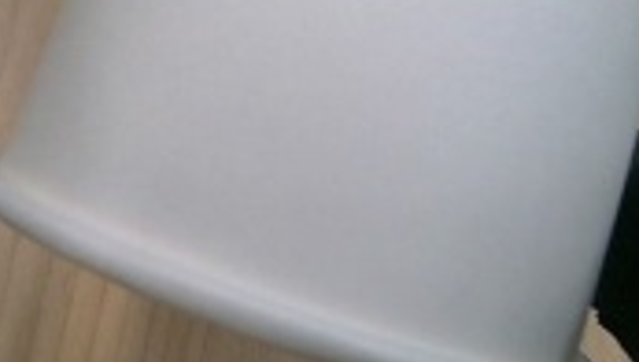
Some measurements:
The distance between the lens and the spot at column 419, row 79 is 6cm.
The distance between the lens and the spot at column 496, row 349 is 6cm.
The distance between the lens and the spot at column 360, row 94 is 6cm.
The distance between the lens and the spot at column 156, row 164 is 6cm.
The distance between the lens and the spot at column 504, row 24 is 6cm.
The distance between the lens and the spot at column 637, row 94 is 7cm.
